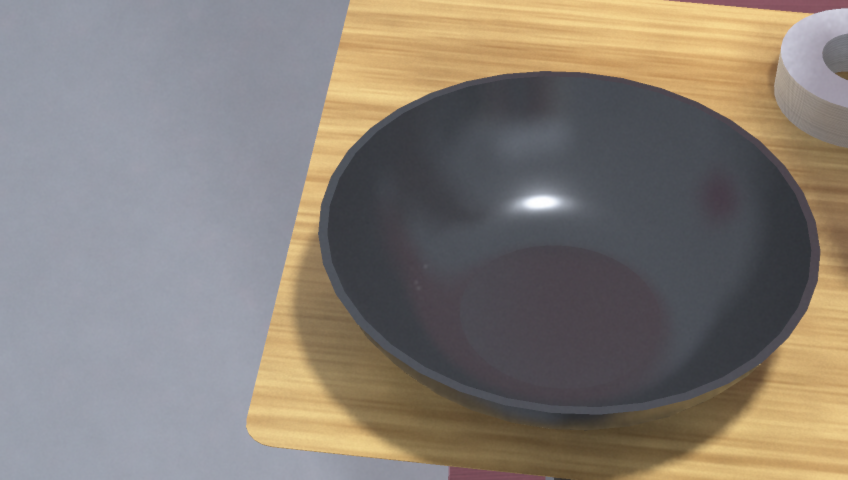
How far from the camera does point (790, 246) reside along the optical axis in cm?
68.4

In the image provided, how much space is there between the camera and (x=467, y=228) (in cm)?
72.7

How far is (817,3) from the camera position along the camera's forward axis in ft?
3.651

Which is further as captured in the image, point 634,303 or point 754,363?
point 634,303

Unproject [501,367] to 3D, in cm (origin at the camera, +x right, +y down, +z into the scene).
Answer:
(2.6, 4.3, 68.3)

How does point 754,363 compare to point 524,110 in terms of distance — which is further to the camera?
point 524,110

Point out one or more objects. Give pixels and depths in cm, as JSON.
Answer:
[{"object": "bowl", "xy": [568, 248], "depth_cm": 72.6}]

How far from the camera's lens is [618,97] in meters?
0.732

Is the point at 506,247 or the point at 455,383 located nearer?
the point at 455,383

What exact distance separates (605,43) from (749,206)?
0.449ft

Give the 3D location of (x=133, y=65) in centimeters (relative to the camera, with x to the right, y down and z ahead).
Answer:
(-30.7, -18.5, 216.6)

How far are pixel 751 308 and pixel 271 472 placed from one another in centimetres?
111.9

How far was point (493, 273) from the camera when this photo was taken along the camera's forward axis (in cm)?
71.6

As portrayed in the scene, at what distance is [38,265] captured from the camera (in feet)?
6.373

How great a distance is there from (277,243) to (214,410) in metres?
0.221

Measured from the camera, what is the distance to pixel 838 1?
1.112m

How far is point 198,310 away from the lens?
6.245 feet
